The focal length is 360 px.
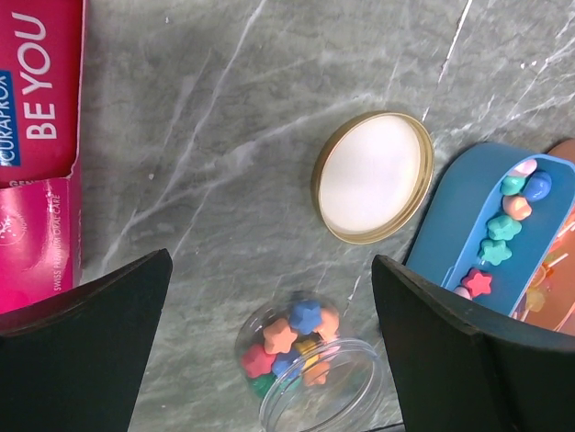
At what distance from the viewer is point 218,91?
6.75 inches

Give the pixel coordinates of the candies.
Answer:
(277,336)

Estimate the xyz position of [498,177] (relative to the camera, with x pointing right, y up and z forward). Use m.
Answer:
(0.129, 0.023, 0.219)

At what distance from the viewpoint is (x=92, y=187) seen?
0.166m

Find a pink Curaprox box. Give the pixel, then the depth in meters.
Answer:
[32, 151], 0.127 meters

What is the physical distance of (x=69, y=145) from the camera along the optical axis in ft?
0.447

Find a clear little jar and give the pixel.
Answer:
(312, 385)

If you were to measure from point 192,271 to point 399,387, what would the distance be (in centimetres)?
13.3

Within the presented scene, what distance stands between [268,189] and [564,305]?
334 millimetres

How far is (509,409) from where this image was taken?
62 mm

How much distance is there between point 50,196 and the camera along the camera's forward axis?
0.427ft

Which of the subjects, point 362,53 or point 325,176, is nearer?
point 362,53

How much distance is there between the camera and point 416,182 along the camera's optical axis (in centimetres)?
24.7

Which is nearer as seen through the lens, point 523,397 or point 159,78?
point 523,397

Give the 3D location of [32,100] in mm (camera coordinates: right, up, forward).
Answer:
(-88, 40, 122)

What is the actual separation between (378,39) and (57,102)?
0.158 meters

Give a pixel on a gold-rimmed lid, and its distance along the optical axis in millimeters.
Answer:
[371, 176], 230 millimeters

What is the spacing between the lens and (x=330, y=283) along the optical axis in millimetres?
258

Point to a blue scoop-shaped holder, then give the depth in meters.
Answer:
[458, 225], 0.235 meters

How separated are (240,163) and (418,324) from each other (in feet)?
0.414

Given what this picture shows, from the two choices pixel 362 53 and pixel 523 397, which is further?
pixel 362 53

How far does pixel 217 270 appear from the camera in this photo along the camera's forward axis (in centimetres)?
21.4
